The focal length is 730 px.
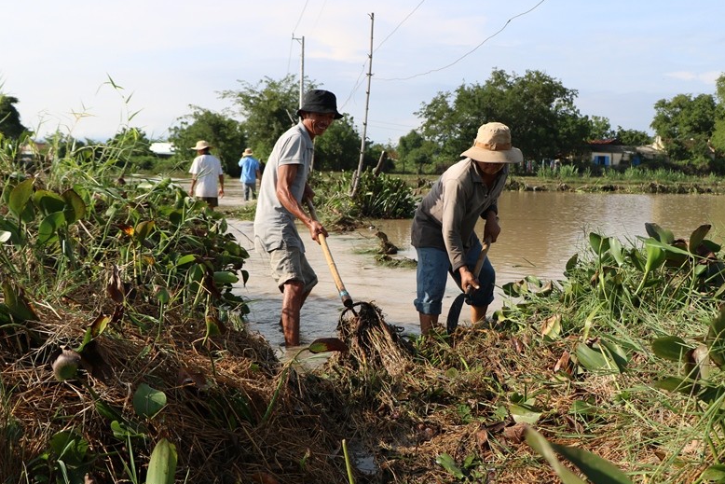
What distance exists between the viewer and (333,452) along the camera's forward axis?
10.9 feet

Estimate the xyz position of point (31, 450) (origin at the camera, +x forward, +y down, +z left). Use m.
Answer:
(2.34, 0.65, 1.03)

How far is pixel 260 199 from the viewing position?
5.27 m

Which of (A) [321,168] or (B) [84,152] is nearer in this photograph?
(B) [84,152]

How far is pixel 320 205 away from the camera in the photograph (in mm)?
16574

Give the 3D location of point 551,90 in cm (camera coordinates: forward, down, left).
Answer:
(6056, -1268, -1585)

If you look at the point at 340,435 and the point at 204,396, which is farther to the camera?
the point at 340,435

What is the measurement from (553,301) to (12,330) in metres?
2.88

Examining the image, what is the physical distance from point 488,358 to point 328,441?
110cm

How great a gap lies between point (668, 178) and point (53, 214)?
45.1 metres

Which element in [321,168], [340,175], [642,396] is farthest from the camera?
[321,168]

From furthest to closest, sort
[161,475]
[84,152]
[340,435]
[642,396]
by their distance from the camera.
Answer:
[84,152]
[340,435]
[642,396]
[161,475]

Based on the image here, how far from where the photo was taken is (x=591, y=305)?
3.88 metres

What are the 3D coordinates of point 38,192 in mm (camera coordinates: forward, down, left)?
(3352, -221, 1447)

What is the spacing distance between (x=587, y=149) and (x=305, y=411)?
61.3 meters

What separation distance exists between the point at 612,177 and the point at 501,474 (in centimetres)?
4410

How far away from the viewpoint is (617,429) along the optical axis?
273cm

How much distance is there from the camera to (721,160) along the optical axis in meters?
57.1

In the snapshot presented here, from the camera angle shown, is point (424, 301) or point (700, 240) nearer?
point (700, 240)

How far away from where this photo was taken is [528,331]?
13.4 feet

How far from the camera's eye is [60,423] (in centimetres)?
248

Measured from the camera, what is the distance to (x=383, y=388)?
3.95 meters

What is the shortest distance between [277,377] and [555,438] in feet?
4.41
